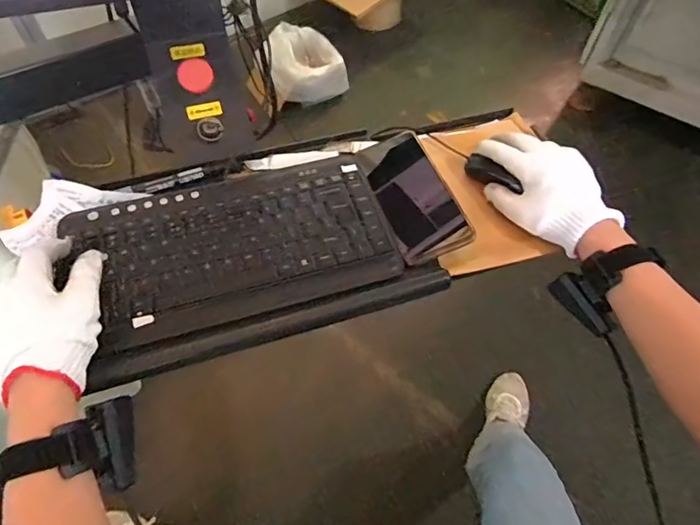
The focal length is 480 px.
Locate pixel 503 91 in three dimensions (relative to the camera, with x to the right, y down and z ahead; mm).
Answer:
(633, -714, 1960)

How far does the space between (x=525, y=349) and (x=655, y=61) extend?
1128 millimetres

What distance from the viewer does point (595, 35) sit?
1600 millimetres

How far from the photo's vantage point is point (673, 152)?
1.693m

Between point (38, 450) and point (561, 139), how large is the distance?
1.907 m

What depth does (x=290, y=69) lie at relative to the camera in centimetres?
172.0

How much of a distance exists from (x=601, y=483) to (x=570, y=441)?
10.6 centimetres

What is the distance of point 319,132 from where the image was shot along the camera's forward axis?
74.02 inches

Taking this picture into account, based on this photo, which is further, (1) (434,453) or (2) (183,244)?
(1) (434,453)

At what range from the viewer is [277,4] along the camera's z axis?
222.9 centimetres

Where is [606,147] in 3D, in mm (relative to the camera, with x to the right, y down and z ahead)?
(960, -436, 1793)

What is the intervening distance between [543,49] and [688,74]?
0.562 meters

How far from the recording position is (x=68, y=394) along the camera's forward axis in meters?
0.361

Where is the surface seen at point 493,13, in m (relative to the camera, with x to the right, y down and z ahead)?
(0.644, -1.127, 2.107)

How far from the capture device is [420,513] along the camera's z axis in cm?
116.1

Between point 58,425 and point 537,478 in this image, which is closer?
point 58,425

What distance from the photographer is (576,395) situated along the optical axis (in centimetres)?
123.7

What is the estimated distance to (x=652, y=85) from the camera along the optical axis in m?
1.638

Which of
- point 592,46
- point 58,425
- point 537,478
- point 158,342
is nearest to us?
point 58,425

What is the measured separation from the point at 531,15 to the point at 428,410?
1.776 meters

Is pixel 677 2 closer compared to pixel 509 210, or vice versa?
pixel 509 210

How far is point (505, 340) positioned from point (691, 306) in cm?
90.7

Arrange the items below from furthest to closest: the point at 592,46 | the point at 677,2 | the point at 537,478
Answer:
the point at 592,46 → the point at 677,2 → the point at 537,478
